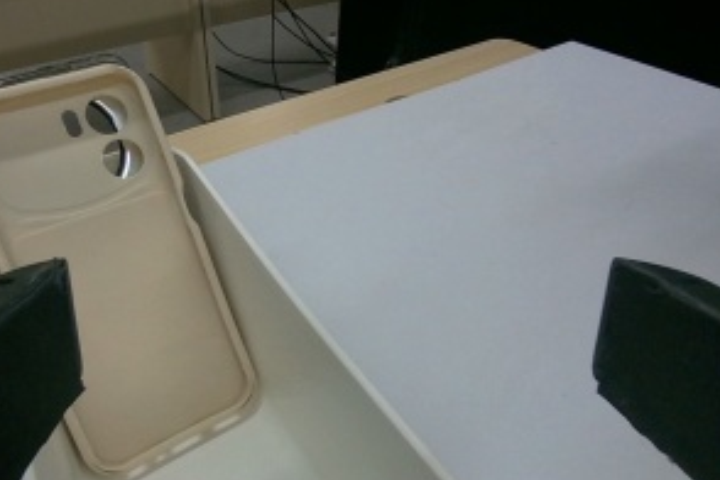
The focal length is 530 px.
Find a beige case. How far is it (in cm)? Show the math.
Location: (57, 135)
Edge pixels: (33, 81), (175, 454)
Apparent size = sqrt((175 - 33)^2 + (454 - 81)^2) = 399 px
Real size ≈ 17.2 cm
Depth = focal length * real size / apparent size = 530 * 17.2 / 399 = 22.8 cm
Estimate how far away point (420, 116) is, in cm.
49.4
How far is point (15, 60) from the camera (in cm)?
146.7
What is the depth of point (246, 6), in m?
1.696
